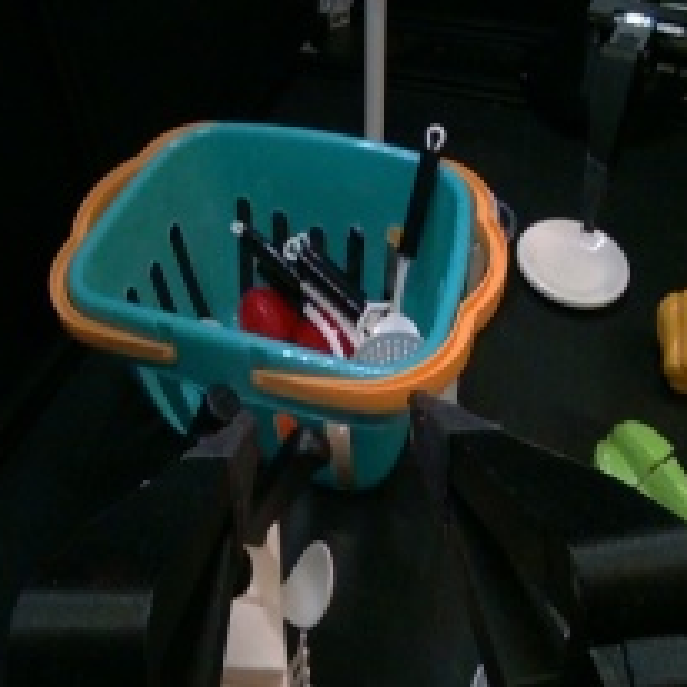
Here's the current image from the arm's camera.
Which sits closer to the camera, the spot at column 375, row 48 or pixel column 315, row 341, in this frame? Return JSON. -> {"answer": "pixel column 315, row 341"}
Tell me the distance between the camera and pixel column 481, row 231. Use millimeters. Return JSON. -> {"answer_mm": 308}
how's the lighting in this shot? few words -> Dim, with a dark background
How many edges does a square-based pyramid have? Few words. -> 8 edges
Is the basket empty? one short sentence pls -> No, there are utensils in it.
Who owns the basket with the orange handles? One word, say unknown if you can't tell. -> Unknown
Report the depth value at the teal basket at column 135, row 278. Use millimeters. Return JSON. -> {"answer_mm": 353}
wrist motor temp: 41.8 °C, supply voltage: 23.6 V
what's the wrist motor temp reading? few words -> 41.8 °C
